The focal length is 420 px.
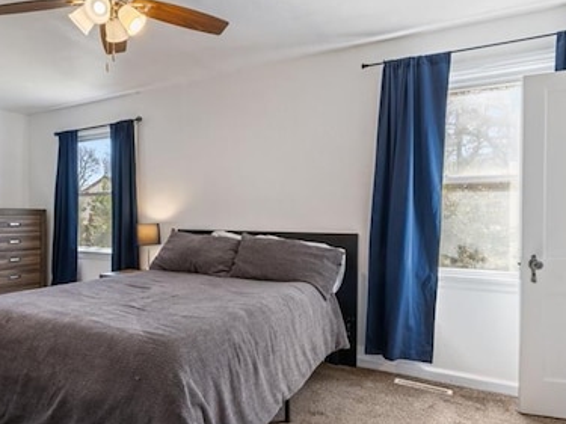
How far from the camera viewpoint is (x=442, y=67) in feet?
10.3

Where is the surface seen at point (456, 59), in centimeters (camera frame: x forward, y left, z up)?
(322, -119, 108)

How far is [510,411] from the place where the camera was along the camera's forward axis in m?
2.83

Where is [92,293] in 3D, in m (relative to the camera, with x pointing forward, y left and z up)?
(2.32, 1.11, -0.47)

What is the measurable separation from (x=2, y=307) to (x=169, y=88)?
294cm

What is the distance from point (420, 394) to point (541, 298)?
0.95 m

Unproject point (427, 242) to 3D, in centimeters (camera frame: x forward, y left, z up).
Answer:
(317, -98, -21)

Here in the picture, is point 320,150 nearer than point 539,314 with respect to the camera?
No

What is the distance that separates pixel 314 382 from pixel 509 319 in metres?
1.37

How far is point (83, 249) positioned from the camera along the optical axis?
15.7 ft

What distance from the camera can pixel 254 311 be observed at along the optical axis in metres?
2.13

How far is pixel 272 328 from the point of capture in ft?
7.15

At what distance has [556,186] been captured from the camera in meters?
2.79

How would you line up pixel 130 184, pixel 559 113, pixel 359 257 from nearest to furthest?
pixel 559 113 → pixel 359 257 → pixel 130 184

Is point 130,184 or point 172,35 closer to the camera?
point 172,35

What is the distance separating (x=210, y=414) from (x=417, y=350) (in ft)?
6.73

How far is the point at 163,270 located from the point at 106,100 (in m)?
2.42

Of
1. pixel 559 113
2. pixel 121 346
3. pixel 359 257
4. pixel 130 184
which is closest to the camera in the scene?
pixel 121 346

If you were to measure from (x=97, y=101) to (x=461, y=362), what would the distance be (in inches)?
173

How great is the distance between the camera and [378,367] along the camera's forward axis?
3390mm

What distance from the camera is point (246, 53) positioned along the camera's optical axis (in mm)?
3495

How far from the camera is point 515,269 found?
10.3 ft

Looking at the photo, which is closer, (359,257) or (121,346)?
(121,346)
